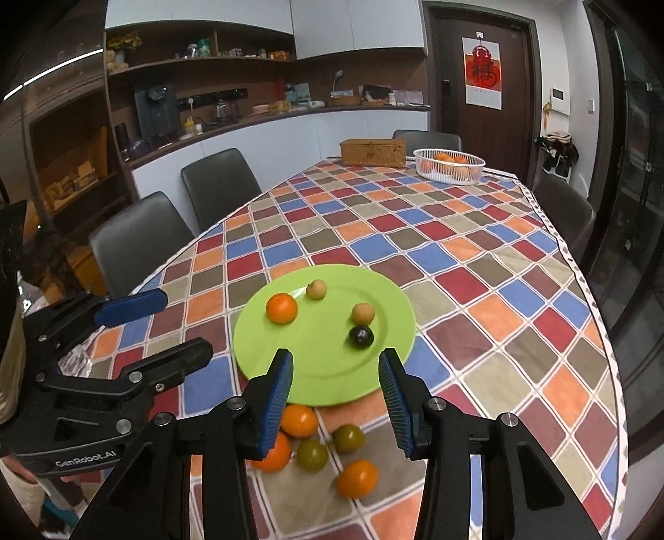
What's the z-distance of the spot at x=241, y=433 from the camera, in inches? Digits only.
2.7
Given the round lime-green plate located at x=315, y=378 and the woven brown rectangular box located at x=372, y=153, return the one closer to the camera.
round lime-green plate
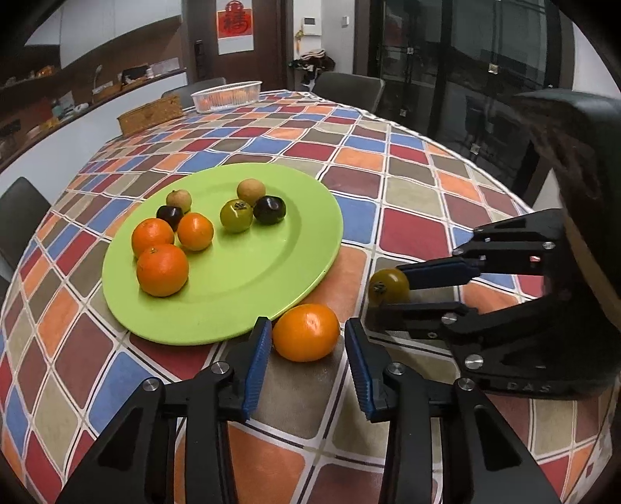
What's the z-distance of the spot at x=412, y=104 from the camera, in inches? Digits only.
50.1
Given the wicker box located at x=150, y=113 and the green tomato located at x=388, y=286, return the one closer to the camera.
green tomato
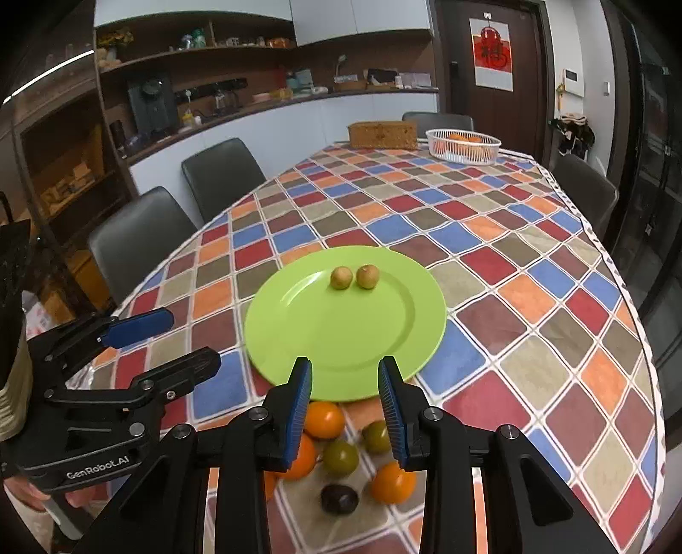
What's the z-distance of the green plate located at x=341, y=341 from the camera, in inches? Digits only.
10.6
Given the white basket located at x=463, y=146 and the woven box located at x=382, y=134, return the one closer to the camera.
white basket
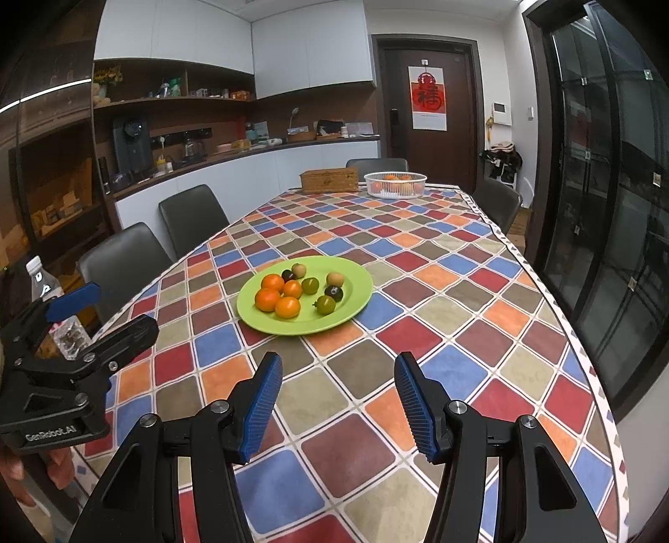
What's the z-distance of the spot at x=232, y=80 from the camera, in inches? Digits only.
61.5
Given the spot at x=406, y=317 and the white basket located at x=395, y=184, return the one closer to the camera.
spot at x=406, y=317
